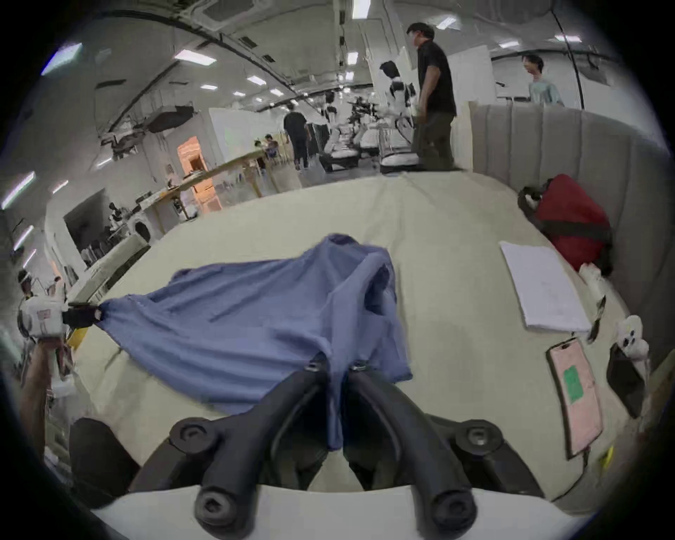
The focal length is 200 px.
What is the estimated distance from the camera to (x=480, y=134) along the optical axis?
24.21 inches

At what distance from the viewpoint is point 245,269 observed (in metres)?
0.418

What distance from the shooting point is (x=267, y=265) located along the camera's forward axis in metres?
0.360

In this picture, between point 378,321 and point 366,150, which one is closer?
point 378,321

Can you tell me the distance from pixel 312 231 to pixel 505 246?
1.540 feet

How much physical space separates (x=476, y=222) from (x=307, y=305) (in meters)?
0.445

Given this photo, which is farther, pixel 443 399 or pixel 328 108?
pixel 328 108

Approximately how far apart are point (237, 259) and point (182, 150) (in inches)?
325.18

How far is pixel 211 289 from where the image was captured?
1.205 feet

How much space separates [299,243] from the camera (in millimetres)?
486

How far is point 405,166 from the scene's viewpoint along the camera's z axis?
200.5 cm

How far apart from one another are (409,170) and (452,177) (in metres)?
1.532

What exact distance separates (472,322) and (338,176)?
3.358 metres

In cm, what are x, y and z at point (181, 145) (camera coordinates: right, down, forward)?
(-569.3, -456.9, 482.1)

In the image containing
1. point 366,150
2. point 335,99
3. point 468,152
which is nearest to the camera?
point 468,152

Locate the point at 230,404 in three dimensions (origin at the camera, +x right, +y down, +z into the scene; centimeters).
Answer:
(-10.5, 13.2, 14.9)

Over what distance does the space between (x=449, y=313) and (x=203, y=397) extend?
329 mm

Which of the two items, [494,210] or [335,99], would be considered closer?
[494,210]

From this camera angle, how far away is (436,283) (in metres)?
0.297

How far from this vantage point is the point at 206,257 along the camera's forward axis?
21.93 inches

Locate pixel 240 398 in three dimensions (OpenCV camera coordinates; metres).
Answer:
(-0.090, 0.118, 0.147)

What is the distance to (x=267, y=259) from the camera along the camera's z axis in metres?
0.431

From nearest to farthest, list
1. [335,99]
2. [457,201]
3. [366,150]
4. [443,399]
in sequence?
[443,399], [457,201], [335,99], [366,150]
